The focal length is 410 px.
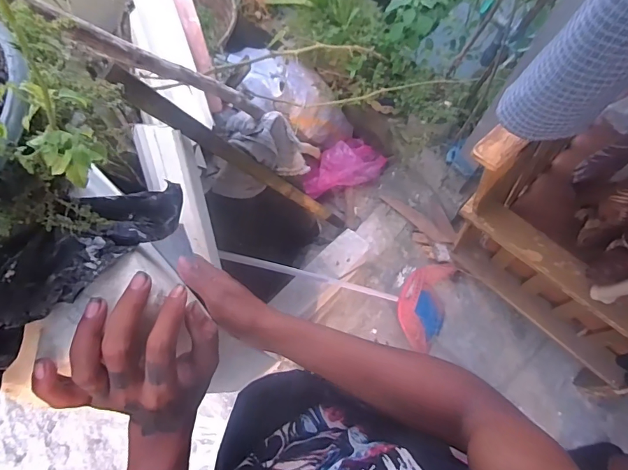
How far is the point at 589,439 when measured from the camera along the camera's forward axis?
4.423ft

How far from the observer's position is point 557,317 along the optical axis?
1.201 m

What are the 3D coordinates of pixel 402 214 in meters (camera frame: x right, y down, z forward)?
(0.322, -0.073, 1.499)

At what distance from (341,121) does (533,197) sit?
704 mm

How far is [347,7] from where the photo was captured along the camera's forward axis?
4.174 ft

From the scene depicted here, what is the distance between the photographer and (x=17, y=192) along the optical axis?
24.5 centimetres

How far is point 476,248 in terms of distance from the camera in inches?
51.16

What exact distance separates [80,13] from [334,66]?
752 millimetres

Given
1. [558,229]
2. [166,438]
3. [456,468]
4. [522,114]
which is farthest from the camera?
[558,229]

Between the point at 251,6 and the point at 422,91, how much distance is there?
72.4 centimetres

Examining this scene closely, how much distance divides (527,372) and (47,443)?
188.7 cm

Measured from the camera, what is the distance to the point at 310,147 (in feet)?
4.626

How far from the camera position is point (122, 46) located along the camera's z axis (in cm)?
50.3

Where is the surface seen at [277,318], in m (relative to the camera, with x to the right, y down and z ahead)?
(-0.040, 0.091, 0.449)

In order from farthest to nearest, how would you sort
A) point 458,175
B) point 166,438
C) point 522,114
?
point 458,175, point 522,114, point 166,438

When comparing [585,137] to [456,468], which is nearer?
[456,468]

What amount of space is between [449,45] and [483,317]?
0.909 metres

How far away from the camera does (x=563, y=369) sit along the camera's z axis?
4.540 ft

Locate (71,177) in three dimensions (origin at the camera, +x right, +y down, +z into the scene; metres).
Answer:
(-0.136, -0.032, 0.237)

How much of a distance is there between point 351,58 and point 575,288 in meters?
0.904

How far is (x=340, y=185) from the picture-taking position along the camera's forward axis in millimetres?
1558

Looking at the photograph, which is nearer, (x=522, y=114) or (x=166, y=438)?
(x=166, y=438)
